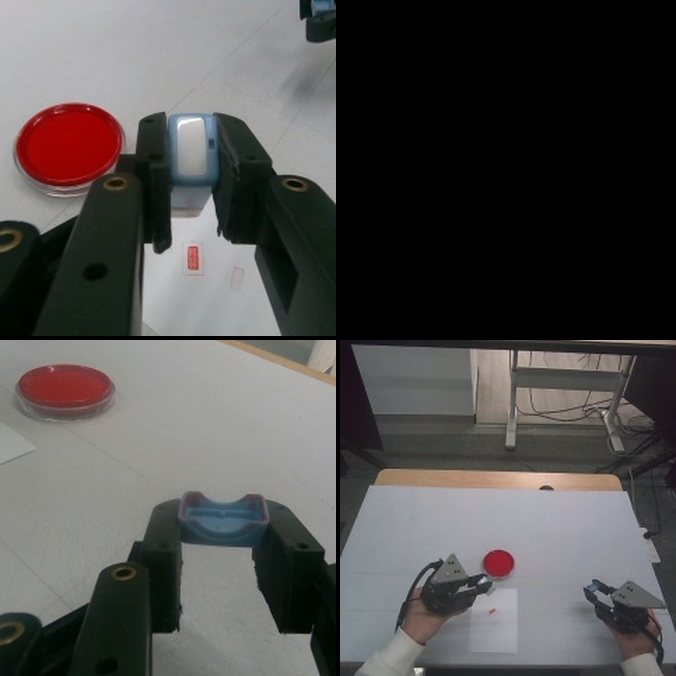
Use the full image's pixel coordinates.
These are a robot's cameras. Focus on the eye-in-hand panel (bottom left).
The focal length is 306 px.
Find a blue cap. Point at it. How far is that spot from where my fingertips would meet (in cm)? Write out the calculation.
Where the fingertips would meet: at (215, 525), depth: about 11.2 cm
Blue cap: at (220, 521), depth: about 8.0 cm
Forward = object depth - fingertip depth = 8.0 - 11.2 = -3.2 cm
Right of the fingertips: about -0.1 cm
Down from the fingertips: about -0.3 cm
Distance = sqrt(forward^2 + right^2 + down^2) = sqrt((-3.2)^2 + (-0.1)^2 + (-0.3)^2) = 3.2 cm
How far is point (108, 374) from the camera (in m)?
0.32
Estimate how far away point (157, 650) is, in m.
0.13
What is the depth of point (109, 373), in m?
0.32
